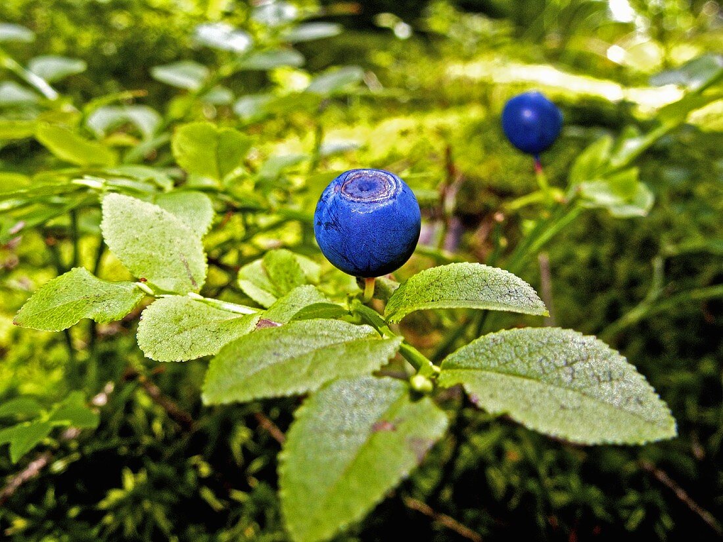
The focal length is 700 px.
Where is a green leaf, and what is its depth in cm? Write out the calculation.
Location: (559, 385)
Edges: (447, 358), (674, 420)
Size in the image = sqrt((674 - 447)^2 + (420 - 358)^2) = 235 px
Real size: about 1.6 cm
Distance from the camera = focal length * real size / size in the image = 700 * 1.6 / 235 = 4.8 cm
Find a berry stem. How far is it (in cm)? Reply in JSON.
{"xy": [403, 347], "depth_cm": 5.3}
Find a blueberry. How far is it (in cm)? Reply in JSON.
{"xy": [367, 223], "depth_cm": 5.7}
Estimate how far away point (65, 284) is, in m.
0.058
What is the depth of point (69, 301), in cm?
5.7
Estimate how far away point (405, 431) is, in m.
0.044
